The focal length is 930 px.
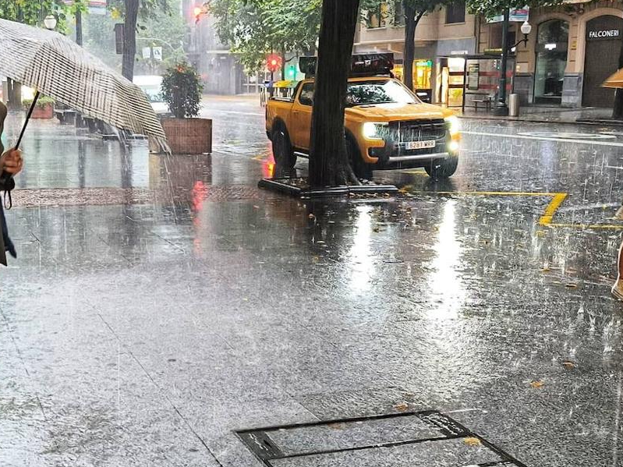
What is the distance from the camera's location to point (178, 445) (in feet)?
14.3

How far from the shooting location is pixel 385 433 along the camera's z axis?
4572mm

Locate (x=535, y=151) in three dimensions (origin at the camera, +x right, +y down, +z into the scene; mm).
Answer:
(5270, -1928, 21764)

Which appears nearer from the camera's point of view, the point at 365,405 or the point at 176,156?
the point at 365,405

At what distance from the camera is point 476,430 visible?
4629 millimetres

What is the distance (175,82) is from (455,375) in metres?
16.1

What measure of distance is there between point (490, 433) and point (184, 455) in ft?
4.95

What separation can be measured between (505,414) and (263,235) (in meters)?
5.63

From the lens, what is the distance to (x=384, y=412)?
4.88 metres

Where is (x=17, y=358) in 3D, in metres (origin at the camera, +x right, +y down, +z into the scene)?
(-1.78, 0.75, 5.62)

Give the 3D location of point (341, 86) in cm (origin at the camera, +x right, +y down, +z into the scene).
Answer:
(44, -215, 1349)

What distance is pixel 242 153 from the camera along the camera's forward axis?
69.8 ft

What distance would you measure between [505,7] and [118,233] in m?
28.1

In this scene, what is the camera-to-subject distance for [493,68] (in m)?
48.9

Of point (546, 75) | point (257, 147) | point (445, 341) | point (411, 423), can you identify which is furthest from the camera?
point (546, 75)

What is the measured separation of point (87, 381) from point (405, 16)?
1685 inches

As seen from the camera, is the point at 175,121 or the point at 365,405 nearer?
the point at 365,405

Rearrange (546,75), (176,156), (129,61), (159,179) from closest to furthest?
(159,179), (176,156), (129,61), (546,75)

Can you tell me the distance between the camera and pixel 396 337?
624cm

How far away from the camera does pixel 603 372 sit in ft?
18.2

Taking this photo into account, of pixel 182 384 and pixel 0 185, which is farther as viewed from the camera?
pixel 182 384

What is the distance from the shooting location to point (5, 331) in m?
6.18

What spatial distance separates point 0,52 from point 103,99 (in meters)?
0.41
